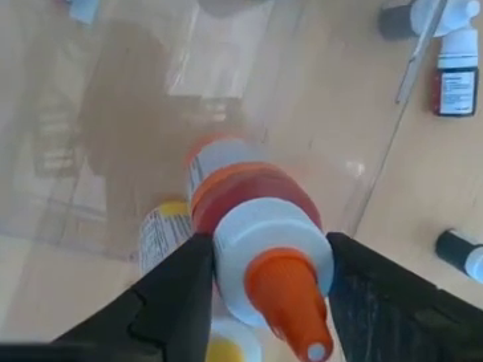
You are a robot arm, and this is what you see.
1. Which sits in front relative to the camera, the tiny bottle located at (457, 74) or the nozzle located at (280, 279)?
nozzle
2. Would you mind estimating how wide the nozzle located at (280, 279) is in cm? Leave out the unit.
1.2
